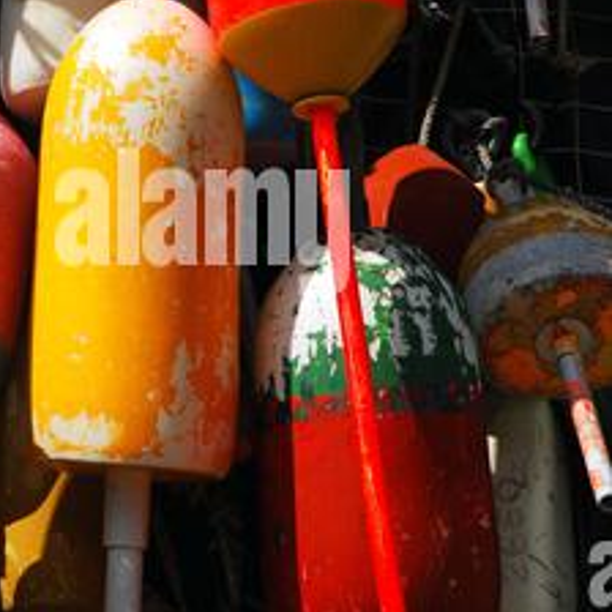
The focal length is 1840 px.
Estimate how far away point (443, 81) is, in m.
2.67
